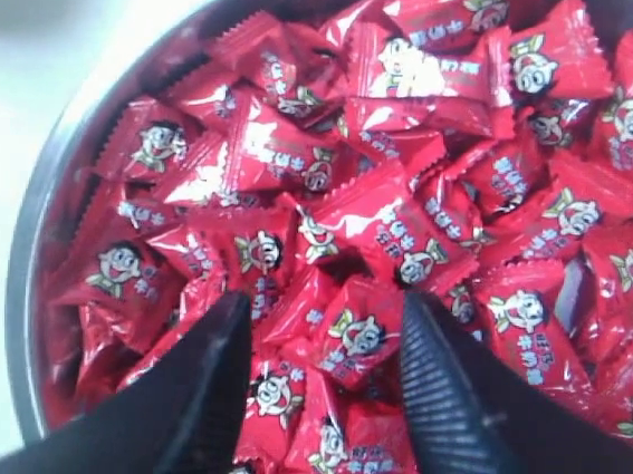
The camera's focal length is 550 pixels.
> Calculate the tool-frame translation, excluding approach, that aligns the gripper with the round steel bowl at (41, 219). Round it.
left: 8cm, up: 1cm
> Tool tip moves 3cm along its heading. Still short of the round steel bowl at (41, 219) afterwards?
yep
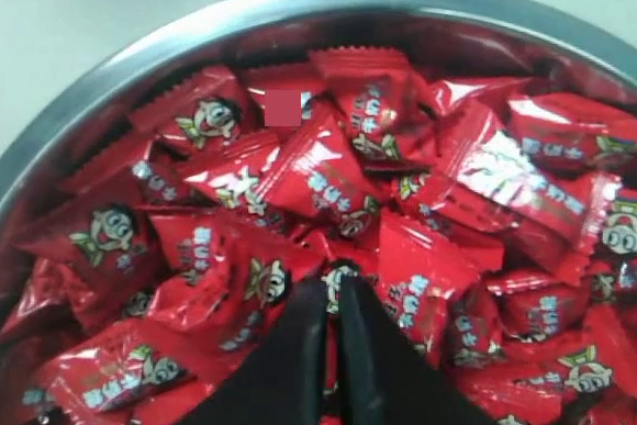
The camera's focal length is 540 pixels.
> Calculate the tool-frame translation, excluding approach, that aligns the gripper with the red candies at (316, 178). Round it.
left: 0cm, up: 2cm
> Tool tip moves 2cm along its heading. Still short of the red candies at (316, 178) afterwards?
yep
